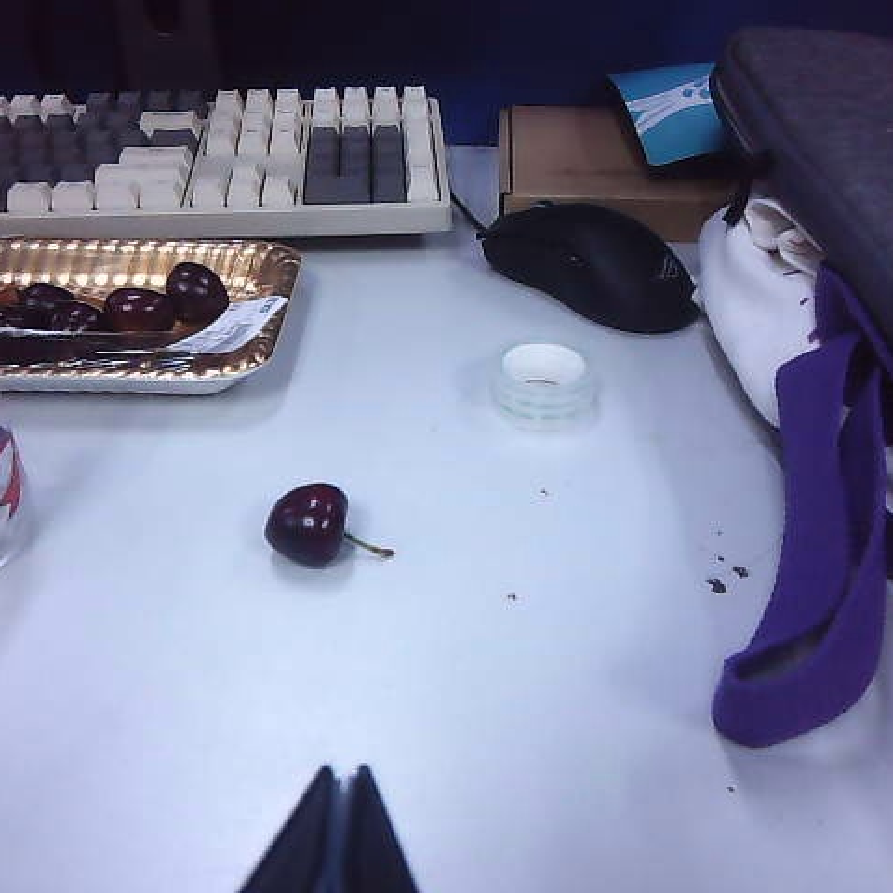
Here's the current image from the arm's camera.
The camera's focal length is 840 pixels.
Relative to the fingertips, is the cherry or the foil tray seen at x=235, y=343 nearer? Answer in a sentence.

Relative to the fingertips, the closer of the cherry and the foil tray is the cherry.

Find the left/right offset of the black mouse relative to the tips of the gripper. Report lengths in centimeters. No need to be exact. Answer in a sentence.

The side offset from the fingertips to the black mouse works out to 9 centimetres right.

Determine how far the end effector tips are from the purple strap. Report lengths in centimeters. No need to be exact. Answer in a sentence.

Measured from the fingertips, the purple strap is 21 centimetres away.

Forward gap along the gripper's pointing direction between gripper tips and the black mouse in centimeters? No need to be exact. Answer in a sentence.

Depth-wise, along the approach, the black mouse lies in front of the fingers by 35 centimetres.

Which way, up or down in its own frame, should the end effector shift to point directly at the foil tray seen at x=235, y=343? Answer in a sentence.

For pointing at the foil tray seen at x=235, y=343, the required vertical shift in the gripper's frame is down.

